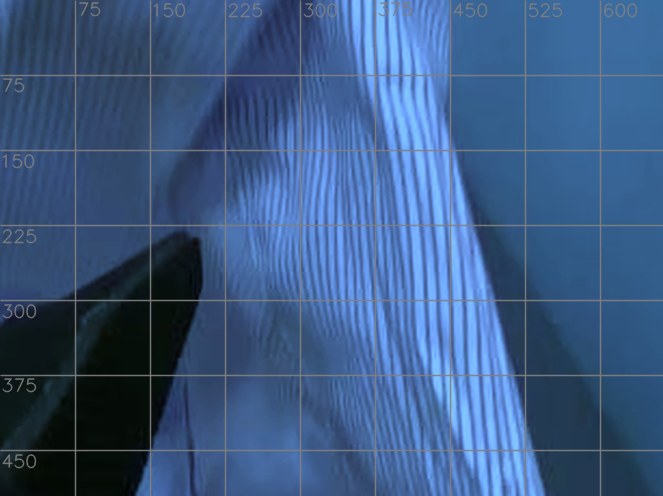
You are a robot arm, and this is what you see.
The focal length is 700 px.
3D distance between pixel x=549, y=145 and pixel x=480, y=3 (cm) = 15.1
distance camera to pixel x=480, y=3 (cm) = 80.2
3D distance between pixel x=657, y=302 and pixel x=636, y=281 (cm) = 2.9
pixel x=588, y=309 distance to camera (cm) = 76.6
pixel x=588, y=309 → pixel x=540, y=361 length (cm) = 7.5
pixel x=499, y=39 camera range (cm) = 79.0
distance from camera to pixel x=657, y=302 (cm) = 68.4
